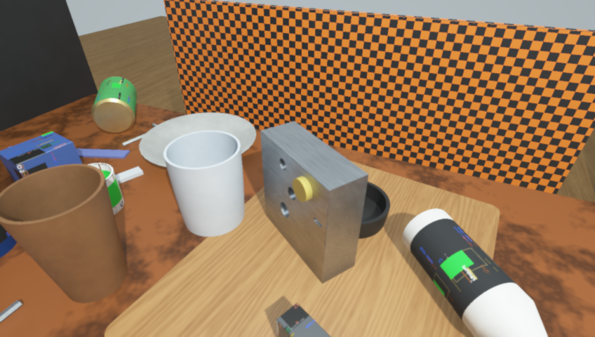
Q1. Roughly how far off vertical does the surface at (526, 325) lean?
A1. 64°.

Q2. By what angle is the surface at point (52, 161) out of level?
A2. 90°.

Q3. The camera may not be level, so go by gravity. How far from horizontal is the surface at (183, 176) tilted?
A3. 89°.

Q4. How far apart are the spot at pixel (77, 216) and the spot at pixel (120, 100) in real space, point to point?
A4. 363 mm.

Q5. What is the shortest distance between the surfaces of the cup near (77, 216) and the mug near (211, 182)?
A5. 59 mm.

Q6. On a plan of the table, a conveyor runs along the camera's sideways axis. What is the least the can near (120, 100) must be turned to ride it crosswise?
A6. 20°.

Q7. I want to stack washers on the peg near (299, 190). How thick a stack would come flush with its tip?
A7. 7 mm.

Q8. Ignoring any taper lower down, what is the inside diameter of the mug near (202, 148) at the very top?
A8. 76 mm.

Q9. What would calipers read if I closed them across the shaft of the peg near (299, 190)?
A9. 23 mm.

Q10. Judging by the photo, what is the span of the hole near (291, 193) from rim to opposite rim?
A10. 14 mm.

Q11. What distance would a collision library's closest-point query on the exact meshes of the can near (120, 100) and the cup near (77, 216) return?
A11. 288 mm.

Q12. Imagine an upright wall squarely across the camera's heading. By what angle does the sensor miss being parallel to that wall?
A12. 35°.

